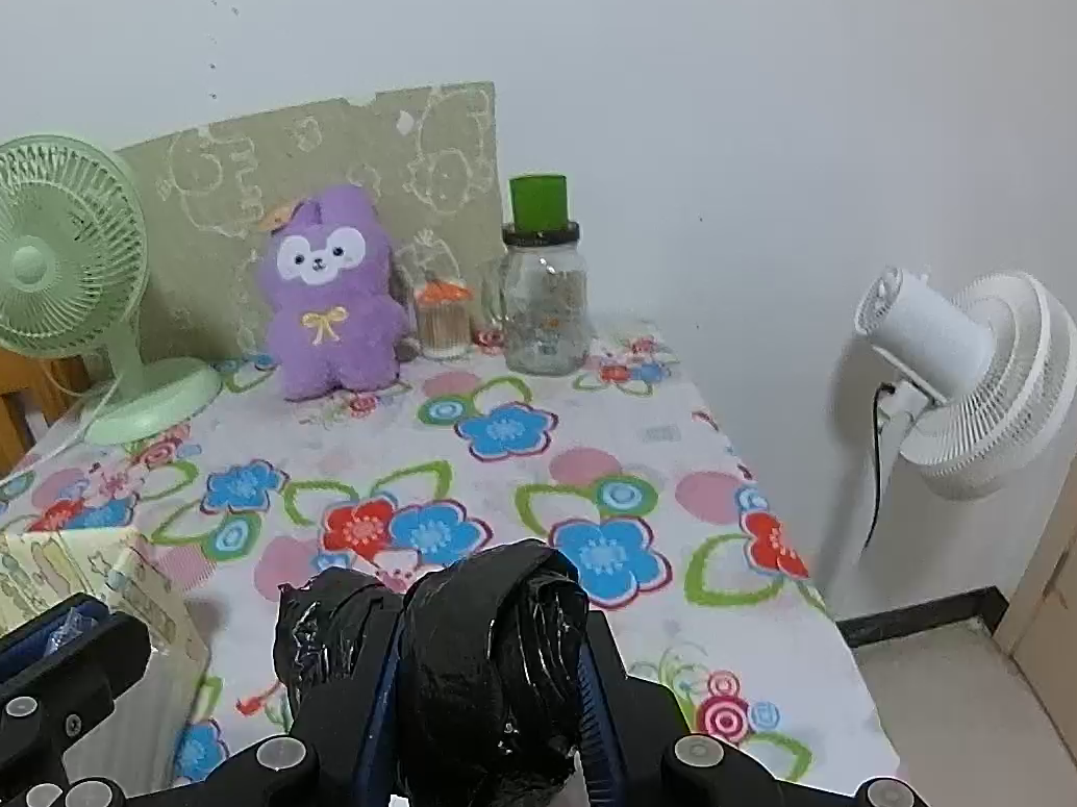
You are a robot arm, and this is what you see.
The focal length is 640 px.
### I'm curious how wide the purple plush toy is. Answer in centimetres.
roughly 11.6 cm

